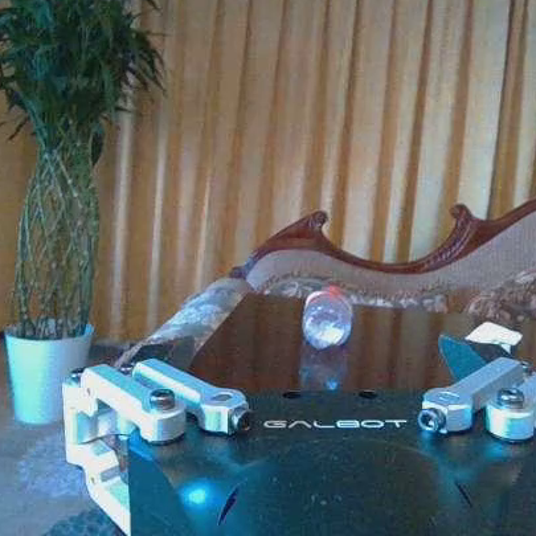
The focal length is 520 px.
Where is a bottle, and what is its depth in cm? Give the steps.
Location: (326, 316)
Opposite edges: (303, 317), (351, 317)
Apparent size = 351 - 303 = 48 px
Actual size ≈ 6.5 cm
Distance = focal length × actual size / apparent size = 520 × 6.5 / 48 = 70.4 cm
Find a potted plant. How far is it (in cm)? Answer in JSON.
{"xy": [56, 29], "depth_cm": 186.9}
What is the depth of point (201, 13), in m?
2.626
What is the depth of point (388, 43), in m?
2.570
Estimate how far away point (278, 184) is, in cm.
267.3
